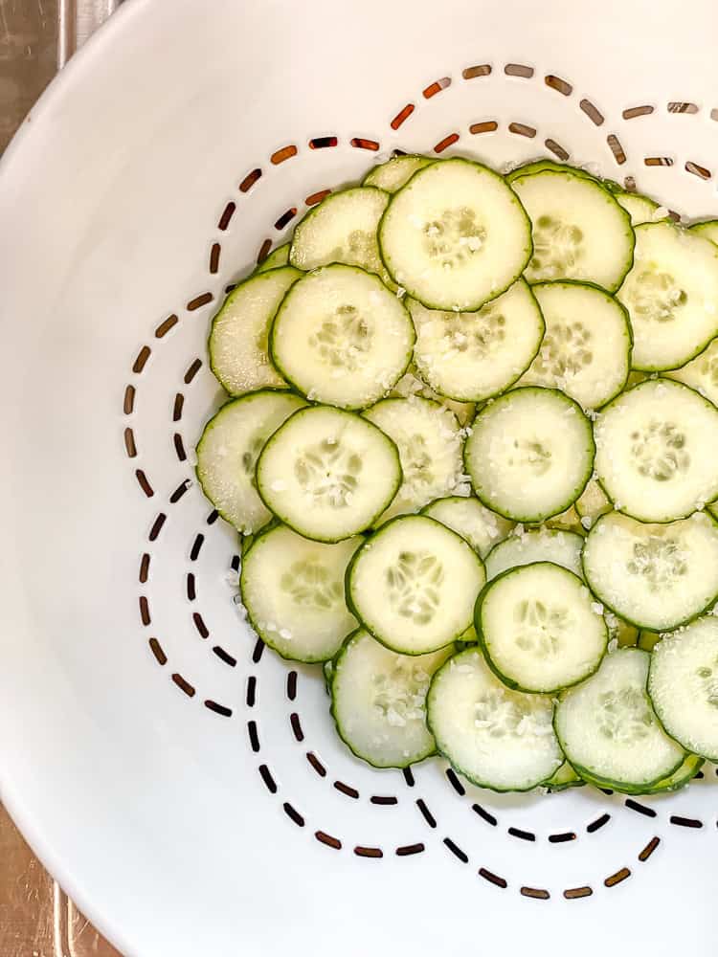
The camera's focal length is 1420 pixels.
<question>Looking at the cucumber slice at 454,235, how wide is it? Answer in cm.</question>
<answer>Something like 4.2 cm.</answer>
